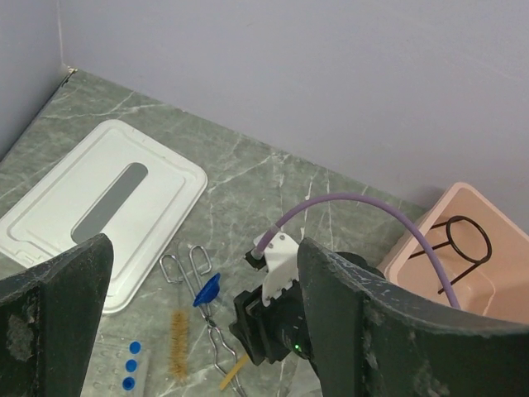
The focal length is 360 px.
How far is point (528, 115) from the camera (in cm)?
53.9
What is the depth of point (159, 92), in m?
0.692
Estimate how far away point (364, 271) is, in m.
0.104
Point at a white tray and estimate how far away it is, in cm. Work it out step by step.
Location: (121, 189)
Endpoints: (47, 174), (162, 250)
Size in the image = sqrt((162 - 47)**2 + (250 - 174)**2) = 138 px
Real size ~ 21.5 cm
Distance from the camera = focal length * real size / size in the image = 360 * 21.5 / 138 = 56.1 cm
